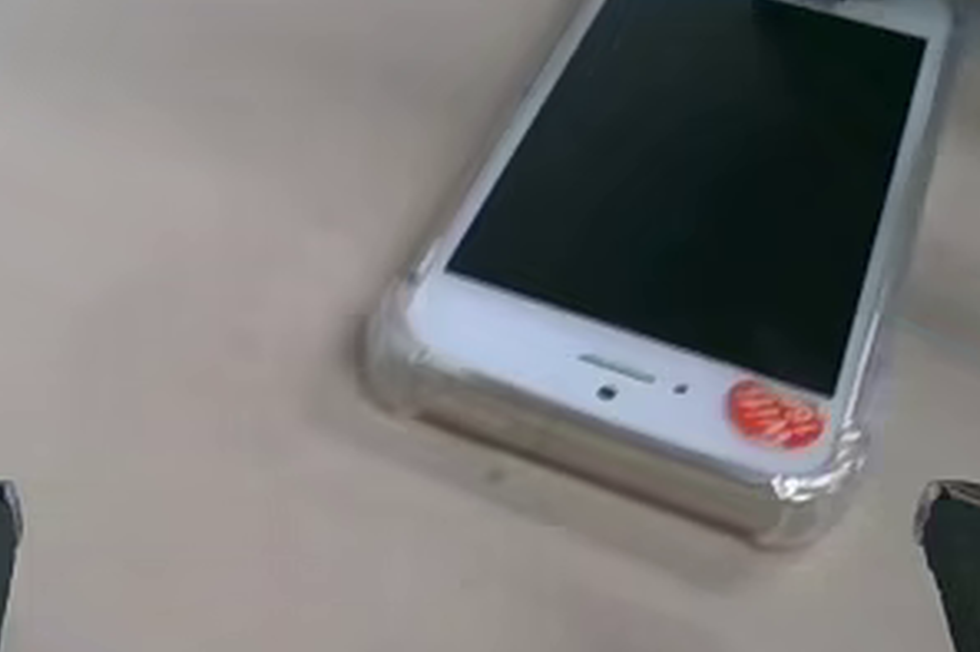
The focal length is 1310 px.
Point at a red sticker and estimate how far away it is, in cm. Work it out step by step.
Pixel: (776, 421)
Opposite edges: (729, 401), (818, 438)
Apparent span = √((818 - 729)² + (438 - 401)²) = 96 px
Actual span ≈ 1.0 cm
Depth = focal length × actual span / apparent span = 1310 × 1.0 / 96 = 13.6 cm
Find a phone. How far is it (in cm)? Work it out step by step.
Pixel: (643, 306)
Opposite edges: (502, 142), (900, 287)
Apparent span = √((900 - 502)² + (287 - 142)²) = 424 px
Actual span ≈ 5.4 cm
Depth = focal length × actual span / apparent span = 1310 × 5.4 / 424 = 16.7 cm
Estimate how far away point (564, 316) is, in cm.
15.4
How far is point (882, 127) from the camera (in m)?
0.185
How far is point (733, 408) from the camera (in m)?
0.145
